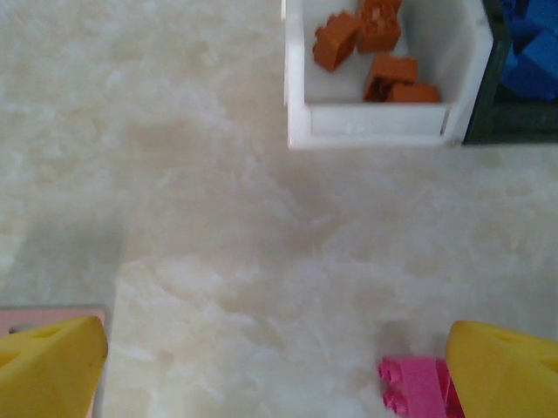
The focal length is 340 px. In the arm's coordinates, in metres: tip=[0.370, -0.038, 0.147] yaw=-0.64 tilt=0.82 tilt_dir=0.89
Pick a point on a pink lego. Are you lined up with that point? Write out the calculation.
Pink lego: pixel (417, 387)
Going straight down, the gripper lands at: (265, 339)
Offset right in the picture ~ 0.082 m
Offset up in the picture ~ -0.025 m
Picture right, in the arm's axes = (cos(yaw), sin(yaw)) = (cos(-0.64), sin(-0.64)) = (0.802, -0.597)
Picture up, in the arm's axes = (-sin(yaw), cos(yaw)) = (0.597, 0.802)
Move = offset right * picture right + offset up * picture up = 0.082 * (0.802, -0.597) + (-0.025) * (0.597, 0.802) = (0.051, -0.069) m
New position = tip + move = (0.370, -0.038) + (0.051, -0.069) = (0.421, -0.107) m
Length of the move = sqrt(0.051**2 + (-0.069)**2) = 0.086 m
Lined up (within 0.02 m)? 0.086 >= 0.02, so no
